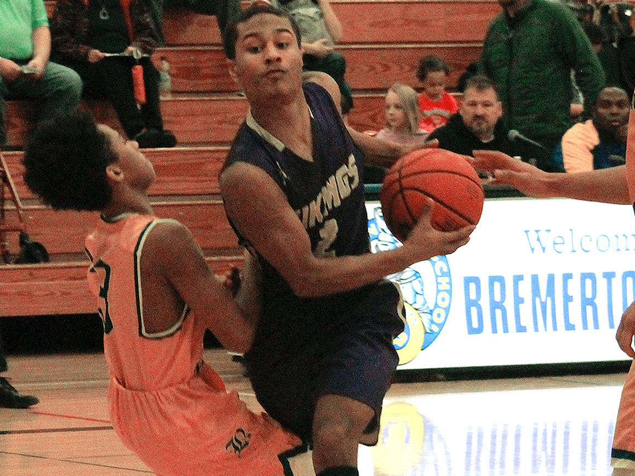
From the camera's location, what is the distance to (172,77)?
17.5 meters

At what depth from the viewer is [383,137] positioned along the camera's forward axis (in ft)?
45.7

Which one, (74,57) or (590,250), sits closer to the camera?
(590,250)

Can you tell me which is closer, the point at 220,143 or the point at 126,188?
the point at 126,188

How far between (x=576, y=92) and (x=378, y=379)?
976 centimetres

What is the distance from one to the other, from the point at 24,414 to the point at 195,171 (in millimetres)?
5098

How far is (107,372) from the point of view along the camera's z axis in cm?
1317

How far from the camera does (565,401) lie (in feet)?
35.7

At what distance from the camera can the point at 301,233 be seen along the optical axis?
5.48 m

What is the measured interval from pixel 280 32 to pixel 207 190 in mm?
10064

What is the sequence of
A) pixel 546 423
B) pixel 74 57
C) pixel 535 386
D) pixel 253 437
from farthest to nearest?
pixel 74 57 > pixel 535 386 > pixel 546 423 > pixel 253 437

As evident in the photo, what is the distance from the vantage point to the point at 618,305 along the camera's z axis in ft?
40.4

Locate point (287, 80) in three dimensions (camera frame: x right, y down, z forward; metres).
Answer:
(-0.08, -0.42, 5.77)

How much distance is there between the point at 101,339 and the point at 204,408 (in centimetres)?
996

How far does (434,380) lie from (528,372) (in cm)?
63

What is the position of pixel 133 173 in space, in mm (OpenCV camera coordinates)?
(-500, -176, 5913)

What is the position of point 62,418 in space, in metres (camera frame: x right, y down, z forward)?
(-1.24, 0.88, 10.58)

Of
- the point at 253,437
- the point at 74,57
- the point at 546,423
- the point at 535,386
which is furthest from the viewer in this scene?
the point at 74,57

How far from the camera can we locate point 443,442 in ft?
29.9

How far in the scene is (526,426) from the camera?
9.72 m

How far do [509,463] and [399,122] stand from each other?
575 centimetres

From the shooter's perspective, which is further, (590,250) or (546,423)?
(590,250)

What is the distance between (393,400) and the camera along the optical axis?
11025 millimetres
